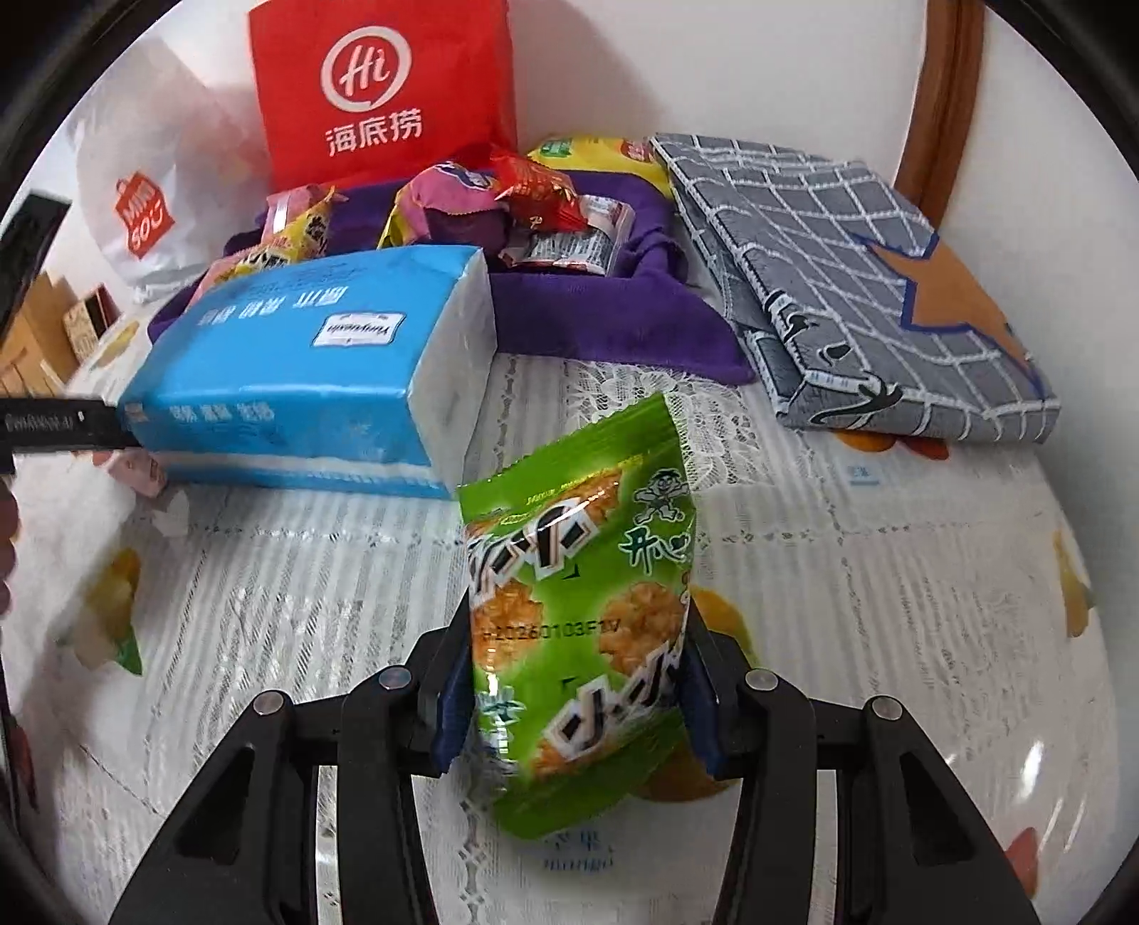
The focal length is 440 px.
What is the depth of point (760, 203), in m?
0.28
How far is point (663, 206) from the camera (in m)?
0.24
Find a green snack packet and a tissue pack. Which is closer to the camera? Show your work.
Green snack packet: pixel (579, 538), depth ~ 8.2 cm
Tissue pack: pixel (346, 371), depth ~ 10.3 cm
Compare the depths: 8.2 < 10.3
Answer: green snack packet
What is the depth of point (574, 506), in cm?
8.3
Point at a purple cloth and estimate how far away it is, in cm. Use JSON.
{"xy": [642, 316], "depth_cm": 17.2}
